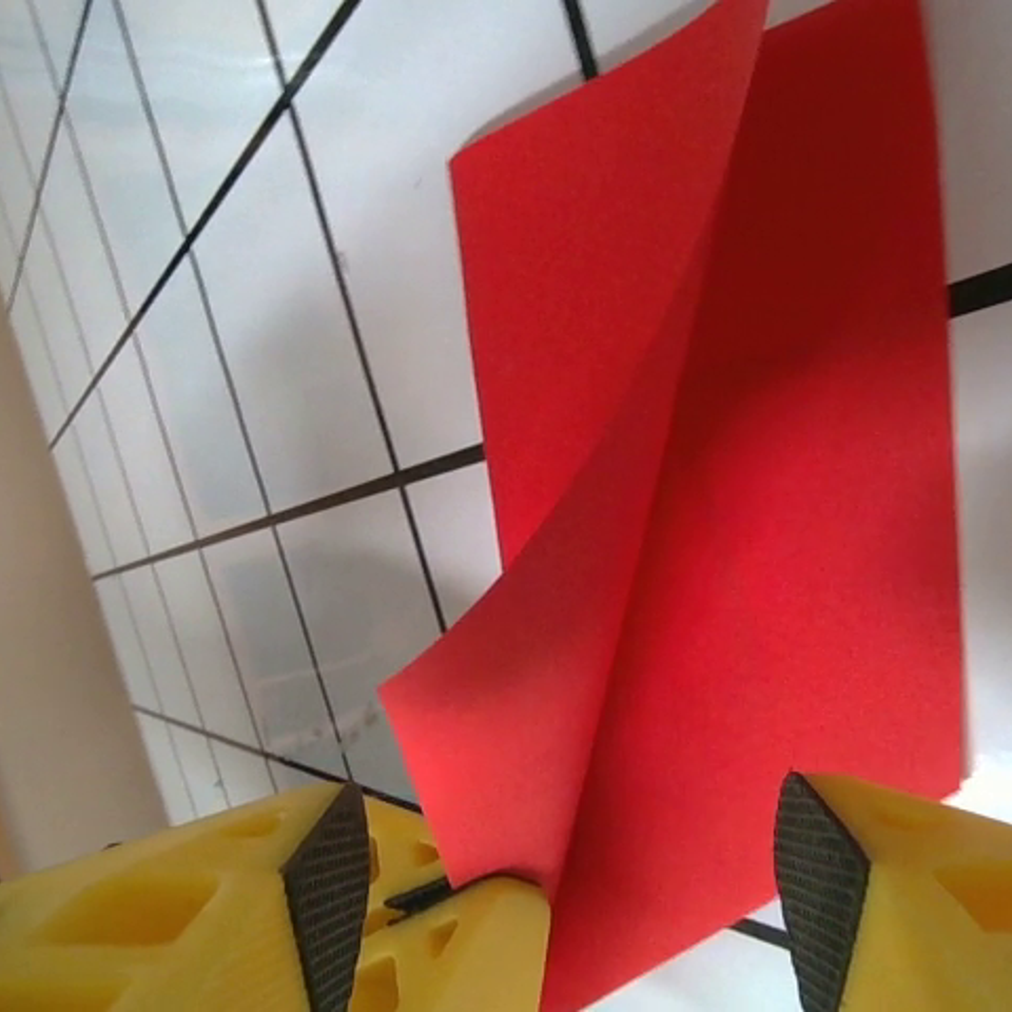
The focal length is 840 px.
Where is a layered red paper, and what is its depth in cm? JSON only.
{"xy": [703, 241], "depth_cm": 12.2}
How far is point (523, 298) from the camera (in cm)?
15.8
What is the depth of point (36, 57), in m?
0.37
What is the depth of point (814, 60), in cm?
10.4
